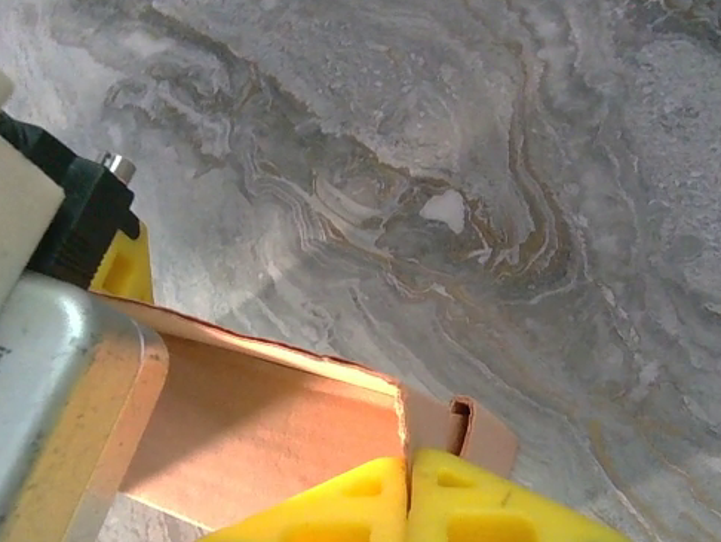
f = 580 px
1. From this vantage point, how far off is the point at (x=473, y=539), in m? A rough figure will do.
0.07 meters.
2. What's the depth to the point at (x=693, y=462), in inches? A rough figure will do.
7 inches.
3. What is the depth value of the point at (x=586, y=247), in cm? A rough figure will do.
23 centimeters.
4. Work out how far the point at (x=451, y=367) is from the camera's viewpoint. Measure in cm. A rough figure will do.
23 centimeters.
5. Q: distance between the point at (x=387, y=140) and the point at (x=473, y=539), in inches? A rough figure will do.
9 inches.
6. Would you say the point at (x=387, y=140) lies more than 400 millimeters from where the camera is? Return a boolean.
False
